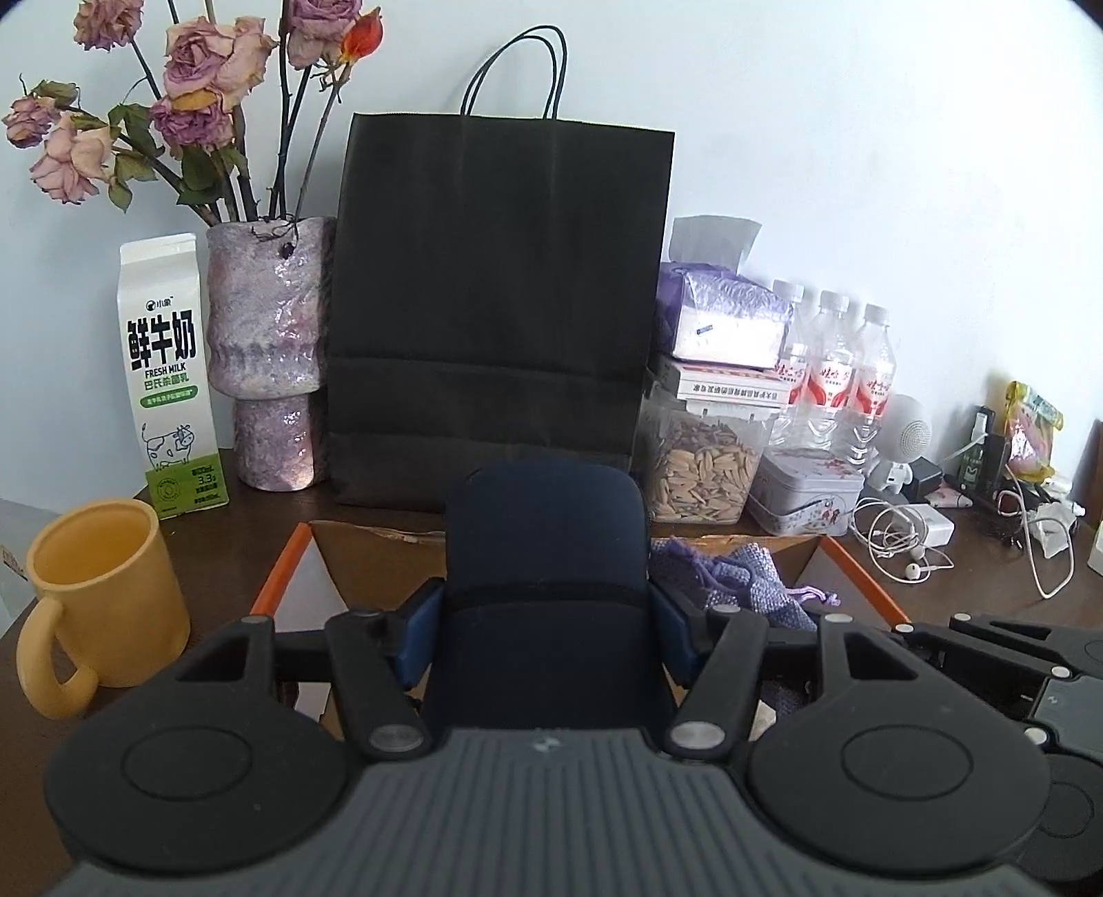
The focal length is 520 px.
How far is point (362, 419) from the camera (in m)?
0.40
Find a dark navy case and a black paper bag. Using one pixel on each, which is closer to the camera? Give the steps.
Dark navy case: pixel (545, 546), depth ≈ 14.2 cm
Black paper bag: pixel (497, 311), depth ≈ 37.6 cm
Comparison: 14.2 < 37.6
Answer: dark navy case
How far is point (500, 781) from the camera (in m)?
0.05
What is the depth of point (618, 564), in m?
0.14
